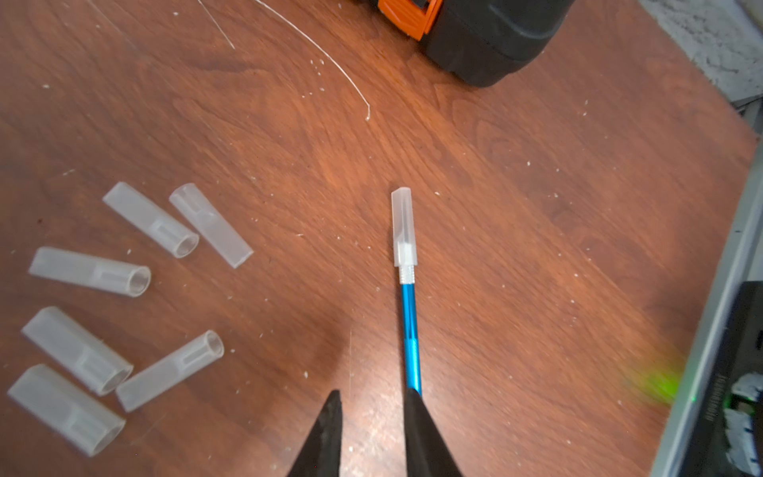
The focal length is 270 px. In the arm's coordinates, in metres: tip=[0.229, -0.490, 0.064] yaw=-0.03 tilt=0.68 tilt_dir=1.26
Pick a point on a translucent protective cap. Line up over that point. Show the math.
Translucent protective cap: pixel (186, 197)
Spot straight below the gripper: (355, 364)
Gap right in the image: about -0.084 m
Gap up in the image: about 0.078 m
Image right, in the arm's axes = (cos(yaw), sin(yaw)) = (cos(-0.03), sin(-0.03)) = (1.000, -0.030)
Image up, in the arm's axes = (-sin(yaw), cos(yaw)) = (0.030, 1.000)
Move = gap right * image right + gap up * image up = -0.084 * (1.000, -0.030) + 0.078 * (0.030, 1.000) = (-0.082, 0.081) m
Target = tip + move = (0.229, -0.490) + (-0.082, 0.081) = (0.147, -0.409) m
Distance to move = sqrt((-0.082)^2 + 0.081^2) = 0.115 m
Lined up before moving (within 0.02 m)? 0.115 >= 0.02, so no
